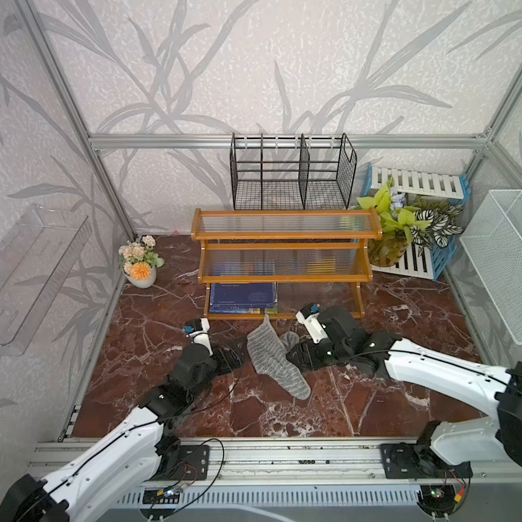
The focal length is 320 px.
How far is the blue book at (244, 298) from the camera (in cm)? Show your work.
Real span ~ 21.6 cm
Endpoints: (209, 298), (278, 298)
Apparent span = 278 - 209 = 69 px
Distance = focal length * real span / apparent span = 320 * 21.6 / 69 = 100.2 cm
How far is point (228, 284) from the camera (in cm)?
102.2
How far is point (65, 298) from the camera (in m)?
0.895
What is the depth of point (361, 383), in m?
0.877
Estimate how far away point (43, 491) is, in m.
0.434
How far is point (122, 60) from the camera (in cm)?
81.2
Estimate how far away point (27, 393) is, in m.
0.756
